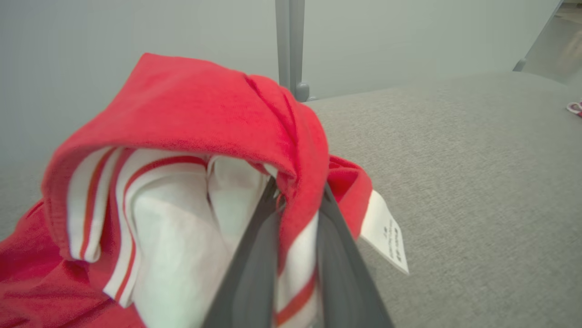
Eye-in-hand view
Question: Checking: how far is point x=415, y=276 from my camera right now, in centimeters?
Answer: Close to 14.5 cm.

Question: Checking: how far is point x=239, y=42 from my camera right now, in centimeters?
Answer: Close to 48.1 cm.

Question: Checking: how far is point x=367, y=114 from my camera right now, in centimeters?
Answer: Close to 28.9 cm.

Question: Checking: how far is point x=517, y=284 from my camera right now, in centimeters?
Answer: Close to 14.6 cm.

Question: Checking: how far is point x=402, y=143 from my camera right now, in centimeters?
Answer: Close to 24.9 cm.

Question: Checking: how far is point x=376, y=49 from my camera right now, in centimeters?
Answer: Close to 62.2 cm.

